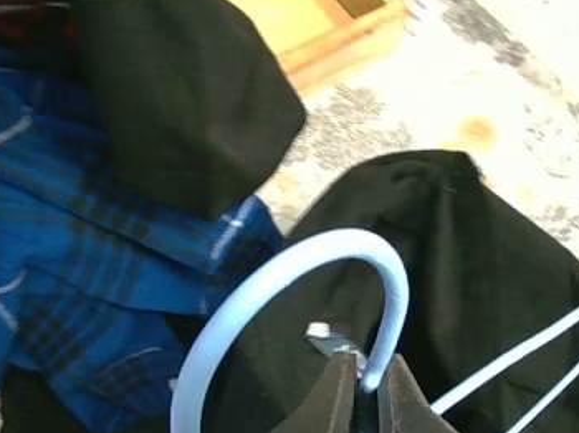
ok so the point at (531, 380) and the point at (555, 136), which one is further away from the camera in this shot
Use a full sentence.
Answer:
Comparing the point at (531, 380) with the point at (555, 136), the object at greater depth is the point at (555, 136).
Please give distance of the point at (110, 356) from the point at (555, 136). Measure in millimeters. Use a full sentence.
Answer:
From the point at (110, 356) to the point at (555, 136) it is 419 mm.
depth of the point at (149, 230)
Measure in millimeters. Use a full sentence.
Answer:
From where the picture was taken, the point at (149, 230) is about 329 mm away.
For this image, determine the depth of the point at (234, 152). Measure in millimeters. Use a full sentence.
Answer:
In camera coordinates, the point at (234, 152) has a depth of 289 mm.
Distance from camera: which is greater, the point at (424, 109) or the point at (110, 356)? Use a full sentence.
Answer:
Of the point at (424, 109) and the point at (110, 356), the one with the larger depth is the point at (424, 109).
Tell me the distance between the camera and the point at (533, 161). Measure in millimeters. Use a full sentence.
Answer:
The estimated depth of the point at (533, 161) from the camera is 547 mm.
